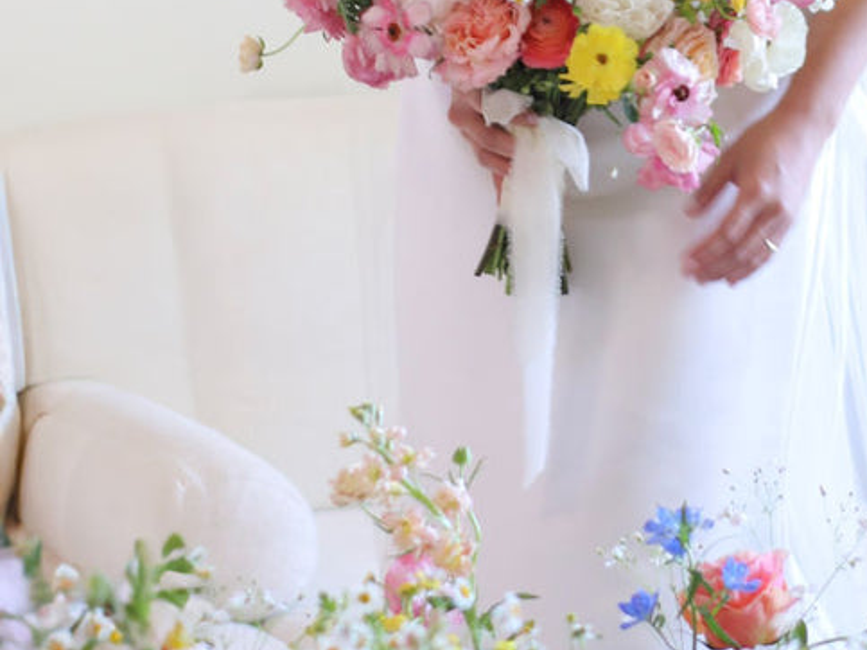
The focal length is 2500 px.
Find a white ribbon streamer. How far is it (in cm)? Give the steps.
Pixel: (537, 248)
Edges: (526, 97), (537, 474)
Size in the image = √((537 − 526)² + (474 − 97)²) = 377 px
True size ≈ 31.9 cm
Depth = focal length × true size ÷ size in the image = 2500 × 31.9 ÷ 377 = 211.5 cm
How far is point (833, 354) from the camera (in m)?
2.38
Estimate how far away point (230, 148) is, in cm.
307.6
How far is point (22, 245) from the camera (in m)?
2.94
